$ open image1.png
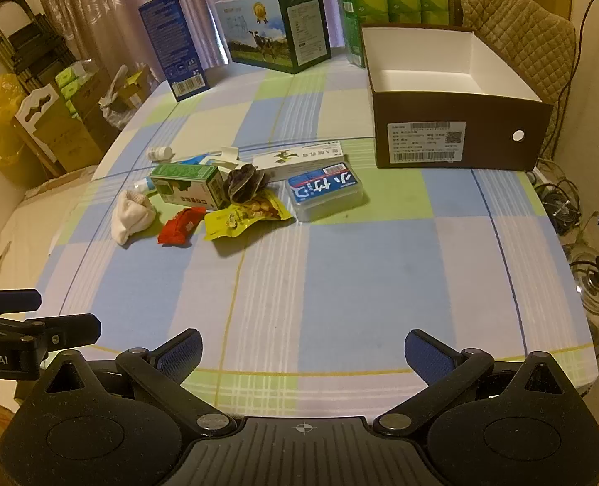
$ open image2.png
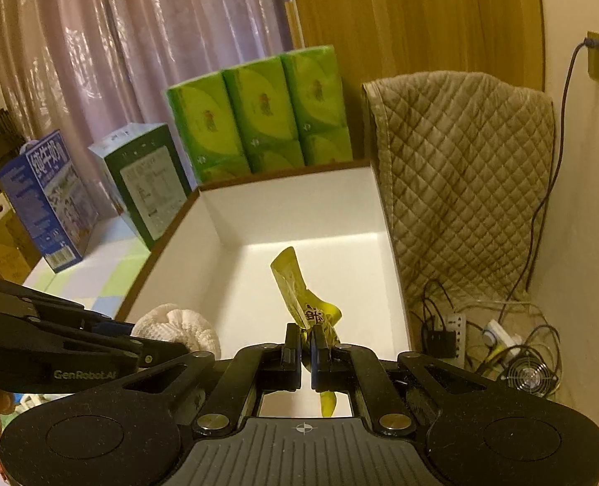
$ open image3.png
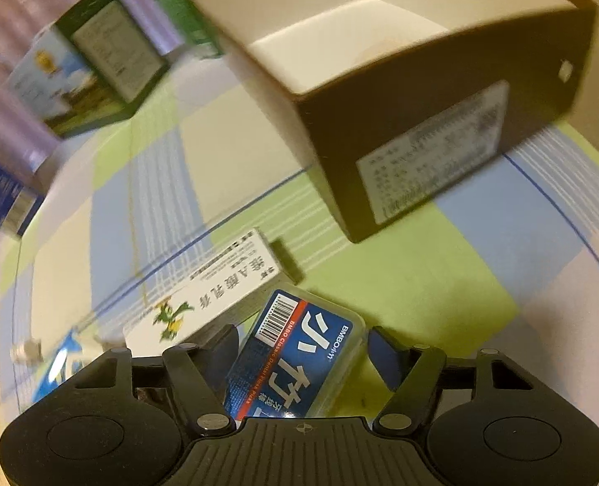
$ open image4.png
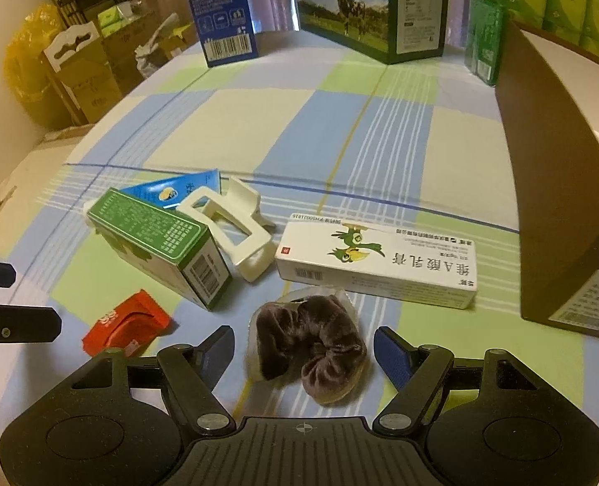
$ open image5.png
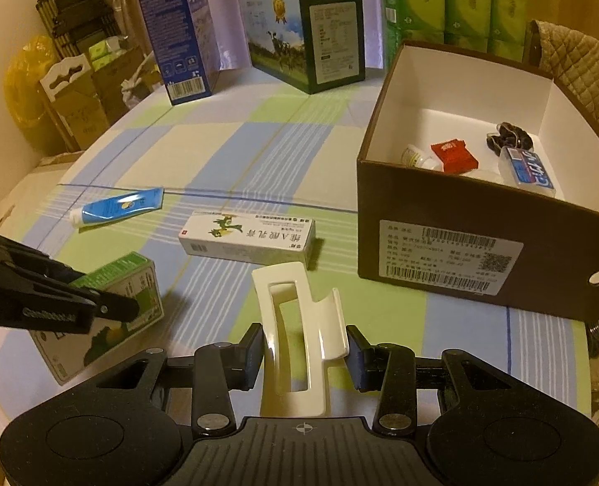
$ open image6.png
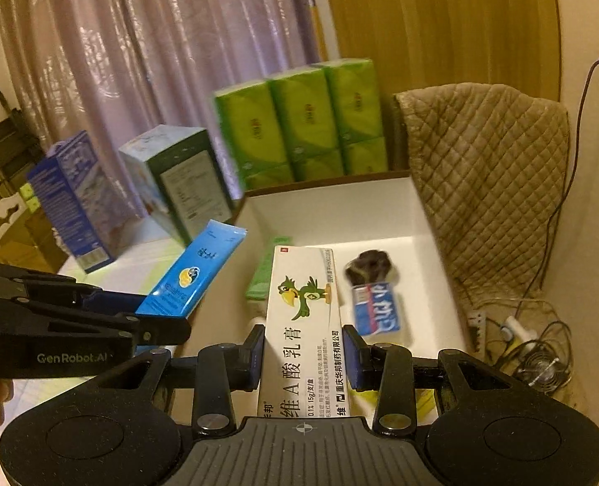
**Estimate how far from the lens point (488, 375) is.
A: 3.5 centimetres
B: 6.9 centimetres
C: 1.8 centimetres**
B

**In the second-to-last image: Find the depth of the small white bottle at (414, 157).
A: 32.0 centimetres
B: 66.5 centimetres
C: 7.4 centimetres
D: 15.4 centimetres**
A

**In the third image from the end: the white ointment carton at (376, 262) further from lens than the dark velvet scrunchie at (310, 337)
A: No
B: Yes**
B

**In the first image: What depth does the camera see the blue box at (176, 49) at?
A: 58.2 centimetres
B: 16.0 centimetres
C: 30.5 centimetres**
A

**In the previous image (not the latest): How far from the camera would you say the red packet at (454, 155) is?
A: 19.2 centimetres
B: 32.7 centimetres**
B

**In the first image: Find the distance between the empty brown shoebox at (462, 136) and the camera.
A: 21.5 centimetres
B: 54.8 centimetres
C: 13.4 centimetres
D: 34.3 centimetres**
D

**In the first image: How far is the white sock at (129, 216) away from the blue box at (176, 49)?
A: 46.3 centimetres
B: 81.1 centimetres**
A

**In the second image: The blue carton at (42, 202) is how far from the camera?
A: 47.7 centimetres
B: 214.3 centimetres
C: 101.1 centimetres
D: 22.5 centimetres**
A

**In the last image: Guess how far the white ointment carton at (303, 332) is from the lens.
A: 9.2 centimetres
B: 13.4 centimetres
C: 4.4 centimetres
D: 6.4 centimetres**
B

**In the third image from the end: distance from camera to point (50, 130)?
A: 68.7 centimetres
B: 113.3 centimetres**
B

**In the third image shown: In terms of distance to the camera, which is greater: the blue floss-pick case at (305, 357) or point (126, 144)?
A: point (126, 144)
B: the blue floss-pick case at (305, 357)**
A

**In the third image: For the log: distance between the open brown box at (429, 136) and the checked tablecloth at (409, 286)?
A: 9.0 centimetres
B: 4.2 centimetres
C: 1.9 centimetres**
A

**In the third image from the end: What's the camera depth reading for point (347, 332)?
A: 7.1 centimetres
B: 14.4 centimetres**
B

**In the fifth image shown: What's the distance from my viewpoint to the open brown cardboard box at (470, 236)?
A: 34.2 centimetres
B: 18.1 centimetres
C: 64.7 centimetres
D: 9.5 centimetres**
B

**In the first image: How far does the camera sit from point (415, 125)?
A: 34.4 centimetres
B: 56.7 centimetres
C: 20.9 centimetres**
A

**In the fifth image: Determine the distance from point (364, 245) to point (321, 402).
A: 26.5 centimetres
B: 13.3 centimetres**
B

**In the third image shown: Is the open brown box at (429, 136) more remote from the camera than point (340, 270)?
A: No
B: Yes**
A

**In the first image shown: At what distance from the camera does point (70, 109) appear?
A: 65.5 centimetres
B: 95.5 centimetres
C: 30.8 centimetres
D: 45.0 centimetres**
B

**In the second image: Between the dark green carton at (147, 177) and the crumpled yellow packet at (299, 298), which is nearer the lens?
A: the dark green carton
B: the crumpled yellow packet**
B

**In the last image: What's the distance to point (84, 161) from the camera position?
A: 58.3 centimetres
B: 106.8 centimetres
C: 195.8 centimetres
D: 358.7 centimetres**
A

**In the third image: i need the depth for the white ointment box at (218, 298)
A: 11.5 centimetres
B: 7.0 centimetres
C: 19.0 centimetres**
C

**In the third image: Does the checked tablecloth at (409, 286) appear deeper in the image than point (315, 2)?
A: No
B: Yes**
A

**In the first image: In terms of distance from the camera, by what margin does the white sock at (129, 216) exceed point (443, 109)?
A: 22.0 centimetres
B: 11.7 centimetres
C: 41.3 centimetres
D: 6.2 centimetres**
D

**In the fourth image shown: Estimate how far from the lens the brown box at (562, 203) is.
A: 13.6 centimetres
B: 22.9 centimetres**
A

